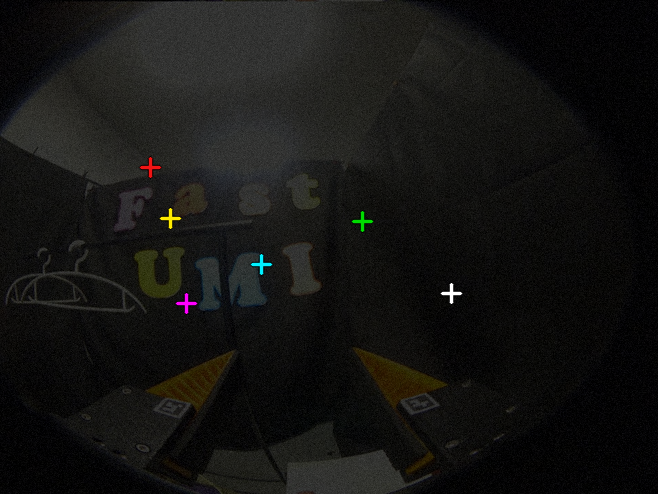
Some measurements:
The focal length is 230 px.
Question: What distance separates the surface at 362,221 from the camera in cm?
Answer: Approximately 112.7 cm

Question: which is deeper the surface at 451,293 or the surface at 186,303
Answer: The surface at 186,303

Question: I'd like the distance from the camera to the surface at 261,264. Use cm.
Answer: Approximately 109.8 cm

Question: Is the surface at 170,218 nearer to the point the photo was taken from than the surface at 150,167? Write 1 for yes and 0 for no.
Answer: 1

